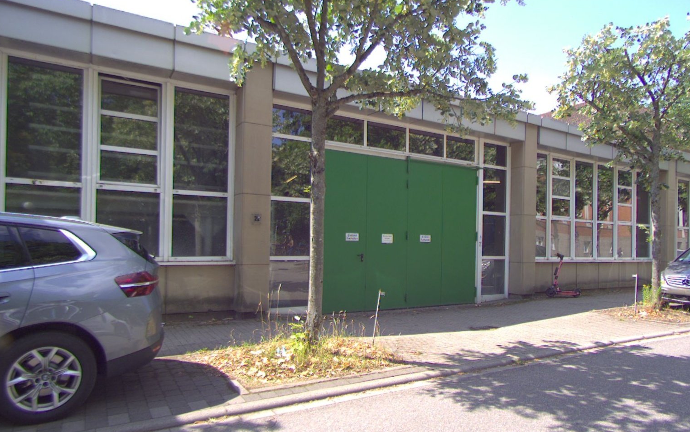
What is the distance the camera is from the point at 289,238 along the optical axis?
1488 centimetres

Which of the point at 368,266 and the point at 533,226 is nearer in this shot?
the point at 368,266

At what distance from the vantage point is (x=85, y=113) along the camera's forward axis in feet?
24.2

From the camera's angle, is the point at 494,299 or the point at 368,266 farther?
the point at 494,299

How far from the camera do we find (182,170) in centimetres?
831

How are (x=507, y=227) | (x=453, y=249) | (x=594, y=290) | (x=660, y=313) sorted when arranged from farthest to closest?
(x=594, y=290)
(x=507, y=227)
(x=453, y=249)
(x=660, y=313)

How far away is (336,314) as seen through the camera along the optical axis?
8.87 m

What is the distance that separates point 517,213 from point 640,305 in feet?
11.7

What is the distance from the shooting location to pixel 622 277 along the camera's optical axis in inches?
590

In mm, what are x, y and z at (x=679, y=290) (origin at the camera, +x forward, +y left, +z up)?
(10088, -7765, -1648)

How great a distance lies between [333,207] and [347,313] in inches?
86.1

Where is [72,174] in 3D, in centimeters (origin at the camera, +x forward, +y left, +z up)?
(770, 461, 68)

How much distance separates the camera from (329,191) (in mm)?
9598

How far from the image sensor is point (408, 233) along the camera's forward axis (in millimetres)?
10620

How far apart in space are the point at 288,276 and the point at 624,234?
462 inches

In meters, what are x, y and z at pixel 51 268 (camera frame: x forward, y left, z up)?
(3.72, 2.41, -0.42)

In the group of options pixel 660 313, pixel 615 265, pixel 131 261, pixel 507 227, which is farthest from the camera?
pixel 615 265

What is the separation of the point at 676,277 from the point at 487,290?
429cm

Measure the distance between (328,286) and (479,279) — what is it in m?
4.61

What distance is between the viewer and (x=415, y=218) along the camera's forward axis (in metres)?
10.7

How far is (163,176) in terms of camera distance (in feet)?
26.0

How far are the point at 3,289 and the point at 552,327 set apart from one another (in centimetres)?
768

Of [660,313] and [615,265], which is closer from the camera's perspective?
[660,313]
